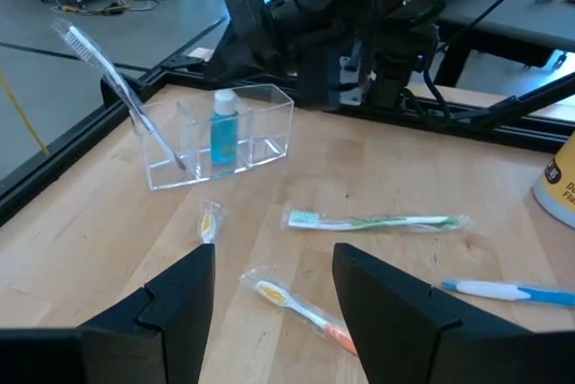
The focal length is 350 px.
Q1. Suppose the white toothbrush near 110,73 leans over sideways onto the blue white-capped tube near 224,127. Which side of the white toothbrush near 110,73 should be propped, left or right, camera's view?
A1. Right.

Q2. From the camera's view, which of right or left makes the statement 'the blue white-capped tube near 224,127 lies to the ___ of the white toothbrush near 110,73' true?
A2. Right.

